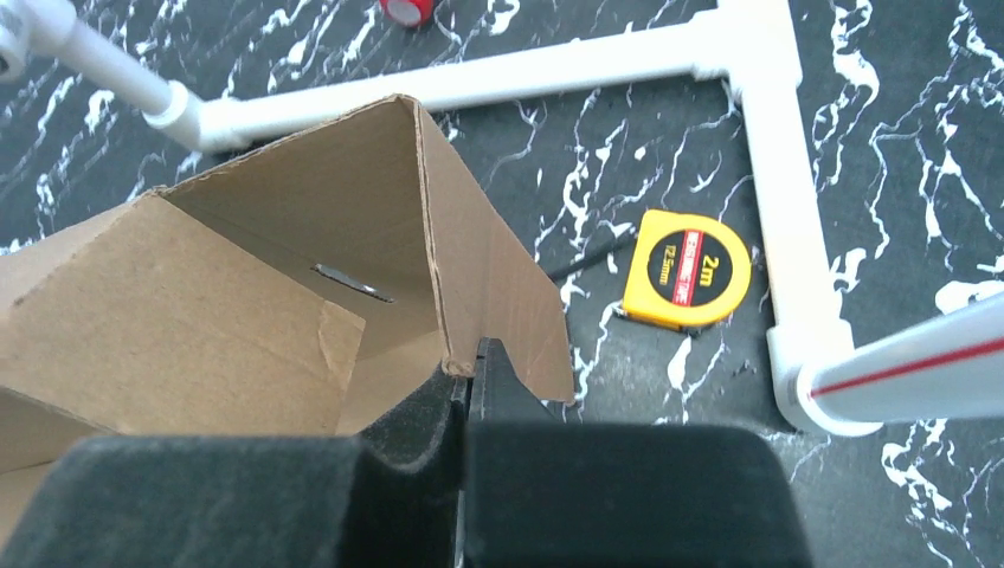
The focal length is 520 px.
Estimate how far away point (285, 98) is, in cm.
33.9
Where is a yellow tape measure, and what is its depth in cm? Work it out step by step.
Position in the image: (688, 277)
Opposite edges: (632, 258), (747, 286)
Span in pixels = sqrt((747 - 632)^2 + (286 - 258)^2) = 118 px
Physical span: about 5.5 cm
Distance from the camera = focal length * physical span / span in pixels = 520 * 5.5 / 118 = 24.2 cm
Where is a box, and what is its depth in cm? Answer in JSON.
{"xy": [256, 302], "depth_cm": 18.9}
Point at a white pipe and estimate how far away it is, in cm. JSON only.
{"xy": [925, 373], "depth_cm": 12.2}
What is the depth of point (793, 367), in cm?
22.1
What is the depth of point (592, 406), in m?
0.266
